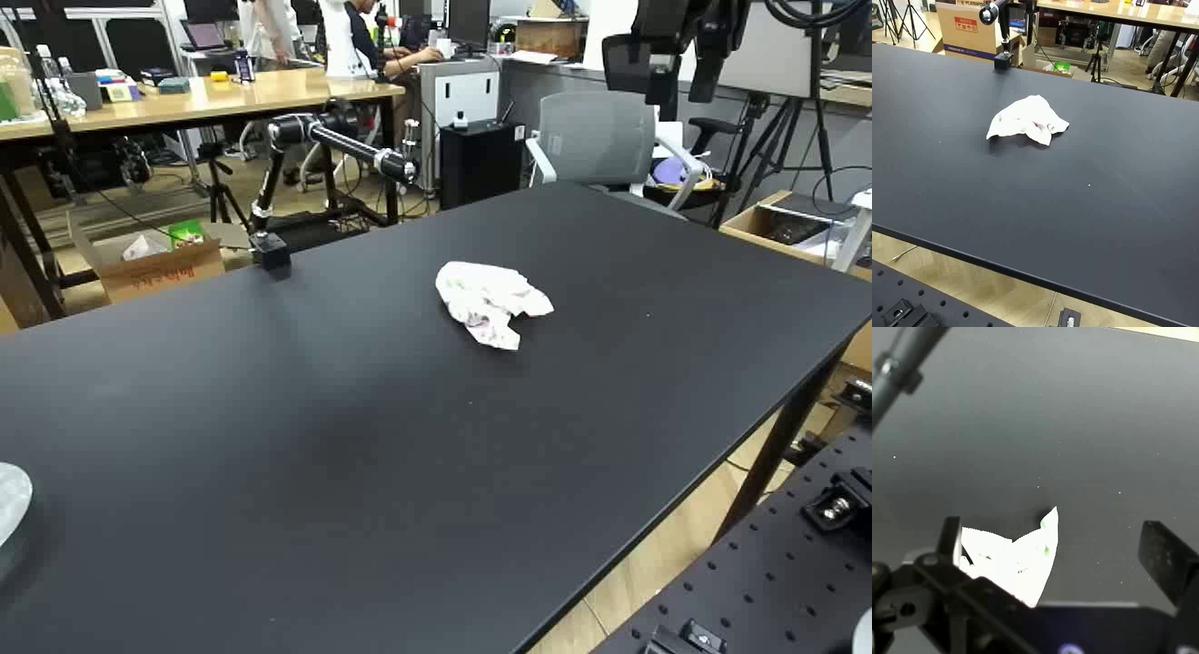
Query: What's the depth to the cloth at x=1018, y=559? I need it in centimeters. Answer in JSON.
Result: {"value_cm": 49.0}
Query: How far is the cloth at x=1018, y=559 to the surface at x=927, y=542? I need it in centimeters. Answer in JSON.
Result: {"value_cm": 13.4}
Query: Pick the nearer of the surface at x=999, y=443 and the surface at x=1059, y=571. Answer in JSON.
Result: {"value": "surface at x=999, y=443"}
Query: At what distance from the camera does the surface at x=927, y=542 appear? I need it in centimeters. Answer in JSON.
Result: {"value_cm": 46.1}
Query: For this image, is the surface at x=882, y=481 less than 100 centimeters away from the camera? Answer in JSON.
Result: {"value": true}
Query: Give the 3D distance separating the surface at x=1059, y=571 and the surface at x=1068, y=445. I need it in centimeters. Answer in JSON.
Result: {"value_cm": 19.5}
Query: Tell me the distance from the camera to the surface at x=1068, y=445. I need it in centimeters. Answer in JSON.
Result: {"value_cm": 46.5}
